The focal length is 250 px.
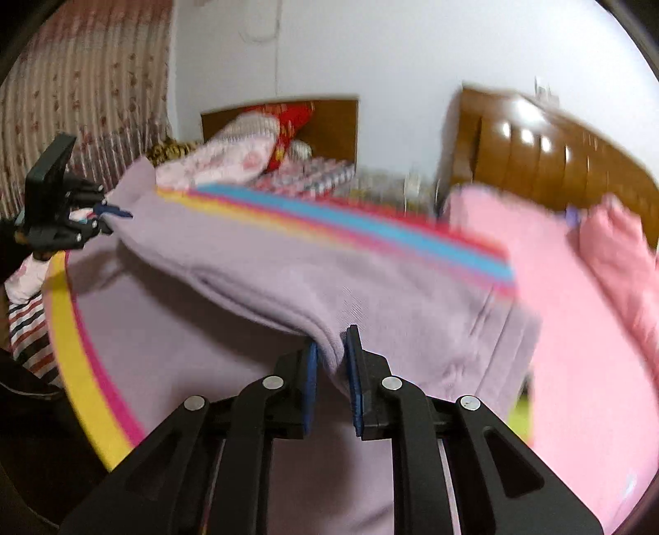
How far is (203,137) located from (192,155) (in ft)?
2.495

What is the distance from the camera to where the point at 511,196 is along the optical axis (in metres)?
1.013

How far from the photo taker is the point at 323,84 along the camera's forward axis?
4.312ft

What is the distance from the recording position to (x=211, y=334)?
234 mm

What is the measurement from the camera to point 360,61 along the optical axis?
114.1 cm

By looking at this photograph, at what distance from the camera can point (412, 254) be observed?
373 mm

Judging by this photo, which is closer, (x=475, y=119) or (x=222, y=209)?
(x=222, y=209)

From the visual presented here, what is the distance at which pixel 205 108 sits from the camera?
5.719 ft

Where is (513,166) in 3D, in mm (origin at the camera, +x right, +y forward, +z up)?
(930, 975, 546)

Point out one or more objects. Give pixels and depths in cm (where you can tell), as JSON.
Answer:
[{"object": "pink bed", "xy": [577, 329]}, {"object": "pants", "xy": [185, 350], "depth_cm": 22.0}, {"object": "striped curtain", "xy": [82, 95]}]

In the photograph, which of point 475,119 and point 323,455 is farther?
point 475,119

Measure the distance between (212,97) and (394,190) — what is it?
1.813 meters

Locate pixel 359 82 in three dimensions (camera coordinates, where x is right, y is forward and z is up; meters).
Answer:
(0.167, 1.227, 1.162)

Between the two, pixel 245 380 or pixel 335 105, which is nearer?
pixel 245 380

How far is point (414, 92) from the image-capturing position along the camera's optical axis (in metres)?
1.138

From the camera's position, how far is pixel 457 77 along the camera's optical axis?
3.193 ft

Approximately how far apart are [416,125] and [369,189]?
0.540 metres

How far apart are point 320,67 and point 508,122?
118.3 cm
